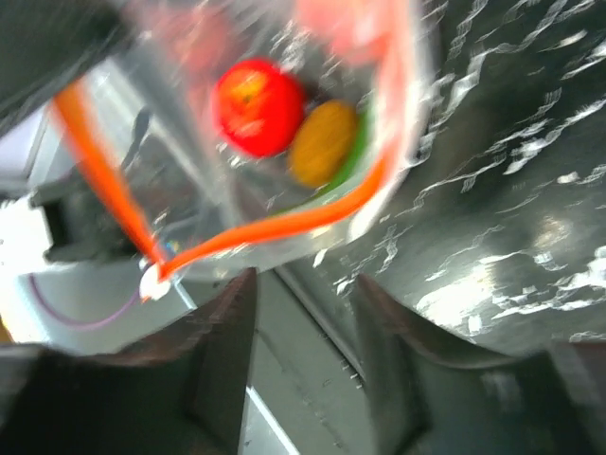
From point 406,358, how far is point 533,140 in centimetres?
25.0

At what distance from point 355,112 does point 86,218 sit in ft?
0.782

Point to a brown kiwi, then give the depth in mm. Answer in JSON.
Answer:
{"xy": [322, 142], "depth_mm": 287}

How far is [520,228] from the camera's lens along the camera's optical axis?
0.882ft

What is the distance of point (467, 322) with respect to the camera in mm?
296

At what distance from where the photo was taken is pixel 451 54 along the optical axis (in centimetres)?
27.6

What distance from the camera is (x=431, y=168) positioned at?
294mm

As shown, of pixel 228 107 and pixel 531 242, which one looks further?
pixel 228 107

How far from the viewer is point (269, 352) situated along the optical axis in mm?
396

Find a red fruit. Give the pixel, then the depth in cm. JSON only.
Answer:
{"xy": [251, 106], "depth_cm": 29.5}

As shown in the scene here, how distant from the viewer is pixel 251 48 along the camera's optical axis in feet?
1.191

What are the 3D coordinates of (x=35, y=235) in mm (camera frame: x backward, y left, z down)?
(-300, 222, 3)

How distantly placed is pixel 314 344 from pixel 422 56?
0.900 feet

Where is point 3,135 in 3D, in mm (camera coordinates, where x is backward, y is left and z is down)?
(-120, 99, -31)

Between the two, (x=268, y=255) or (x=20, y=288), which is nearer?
(x=268, y=255)

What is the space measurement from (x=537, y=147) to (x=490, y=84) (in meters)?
0.056

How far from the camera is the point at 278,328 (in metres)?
0.388

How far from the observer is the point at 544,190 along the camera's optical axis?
0.847 feet

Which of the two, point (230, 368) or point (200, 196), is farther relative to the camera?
point (200, 196)
